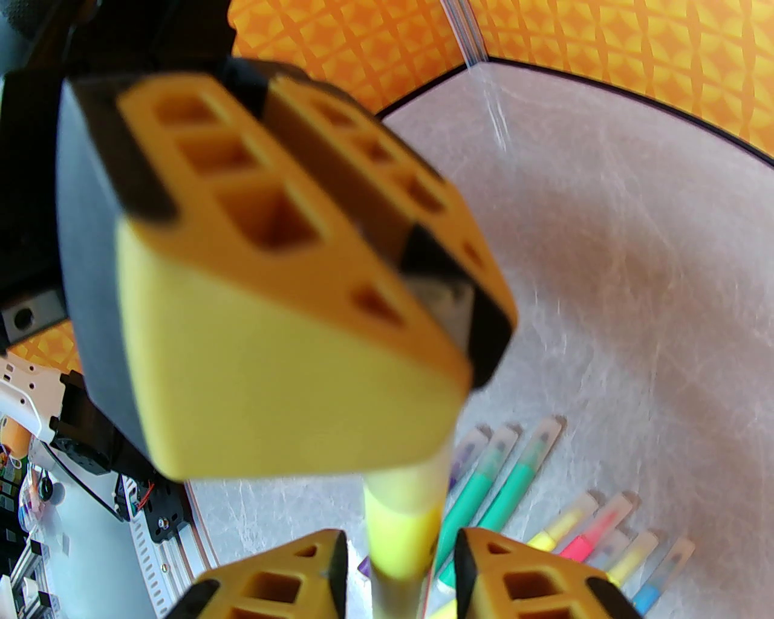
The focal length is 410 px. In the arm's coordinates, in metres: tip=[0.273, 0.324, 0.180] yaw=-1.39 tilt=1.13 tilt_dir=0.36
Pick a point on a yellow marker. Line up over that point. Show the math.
Yellow marker: at (401, 526)
Going straight down, the gripper lands at: (398, 534)
Error right in the picture ~ 0.008 m
Error up in the picture ~ 0.000 m
Picture right, in the arm's axes = (cos(yaw), sin(yaw)) = (cos(-1.39), sin(-1.39)) = (0.180, -0.984)
Picture up, in the arm's axes = (-sin(yaw), cos(yaw)) = (0.984, 0.180)
Move = error right * picture right + error up * picture up = 0.008 * (0.180, -0.984) + 0.000 * (0.984, 0.180) = (0.001, -0.008) m
Target = tip + move = (0.273, 0.324) + (0.001, -0.008) = (0.274, 0.316) m
Length of the move = sqrt(0.001**2 + (-0.008)**2) = 0.008 m
Lined up before the move (within 0.02 m)? 0.008 < 0.02, so yes
